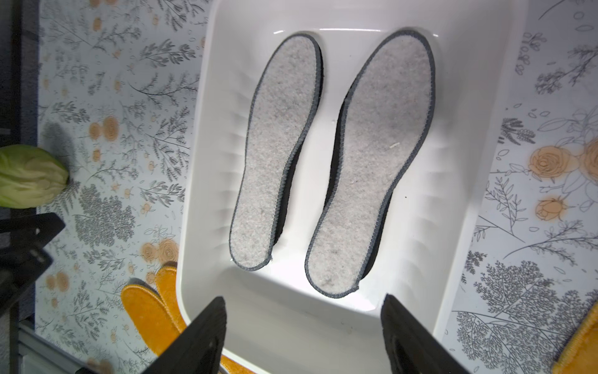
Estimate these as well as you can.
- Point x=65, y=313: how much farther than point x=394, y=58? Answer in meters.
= 0.203
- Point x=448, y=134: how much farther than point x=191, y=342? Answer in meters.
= 0.124
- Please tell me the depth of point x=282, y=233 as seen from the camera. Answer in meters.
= 0.262
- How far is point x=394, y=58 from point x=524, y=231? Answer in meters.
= 0.194
